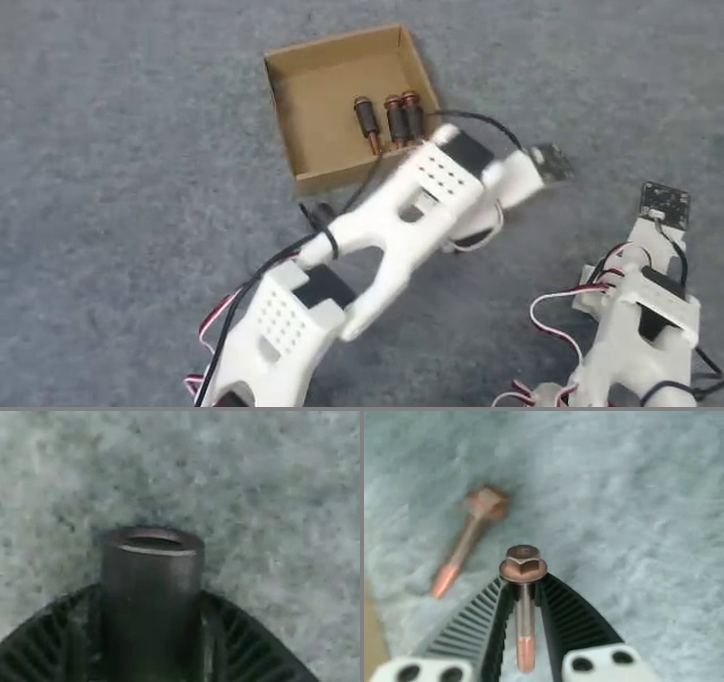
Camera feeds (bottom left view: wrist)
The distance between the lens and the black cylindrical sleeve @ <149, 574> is 11 centimetres.
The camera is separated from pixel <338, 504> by 12 centimetres.
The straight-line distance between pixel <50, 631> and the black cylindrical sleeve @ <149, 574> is 2 centimetres.
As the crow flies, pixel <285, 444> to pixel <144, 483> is 3 centimetres.
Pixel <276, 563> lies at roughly 12 centimetres from the camera.
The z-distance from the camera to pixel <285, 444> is 11 centimetres.
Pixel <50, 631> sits 11 centimetres from the camera.
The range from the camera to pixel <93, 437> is 11 centimetres.
